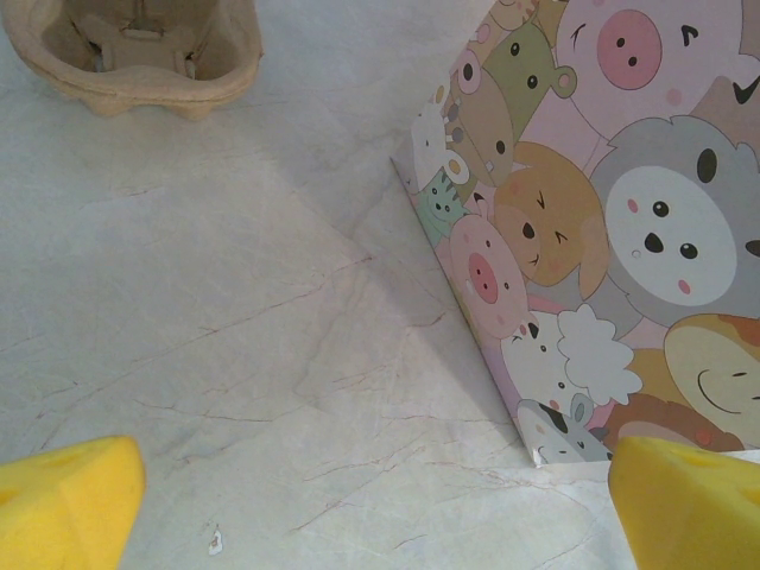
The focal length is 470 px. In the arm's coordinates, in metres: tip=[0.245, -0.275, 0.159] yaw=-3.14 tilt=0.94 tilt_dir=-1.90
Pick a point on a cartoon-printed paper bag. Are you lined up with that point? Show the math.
Cartoon-printed paper bag: at (576, 165)
Spot straight below the gripper: (249, 478)
Offset right in the picture: about 0.092 m
Offset up in the picture: about 0.111 m
Picture right, in the arm's axes = (cos(yaw), sin(yaw)) = (cos(-3.14), sin(-3.14)) = (-1.000, -0.002)
Picture up, in the arm's axes = (-sin(yaw), cos(yaw)) = (0.002, -1.000)
Move = offset right * picture right + offset up * picture up = 0.092 * (-1.000, -0.002) + 0.111 * (0.002, -1.000) = (-0.092, -0.111) m
Goal = tip + move = (0.245, -0.275) + (-0.092, -0.111) = (0.153, -0.386) m
Distance to move = sqrt((-0.092)^2 + (-0.111)^2) = 0.144 m
Lined up (within 0.02 m)? 0.144 >= 0.02, so no
